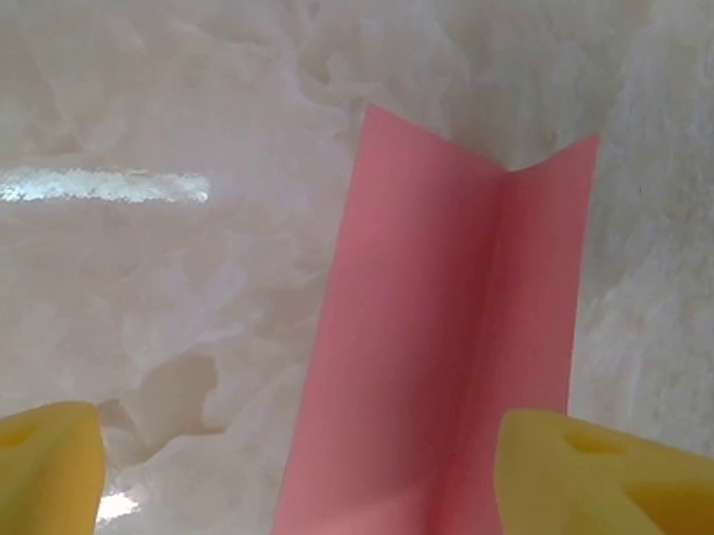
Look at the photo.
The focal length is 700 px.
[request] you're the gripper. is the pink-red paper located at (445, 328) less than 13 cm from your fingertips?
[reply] no
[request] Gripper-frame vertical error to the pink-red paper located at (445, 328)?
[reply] down 10.4 cm
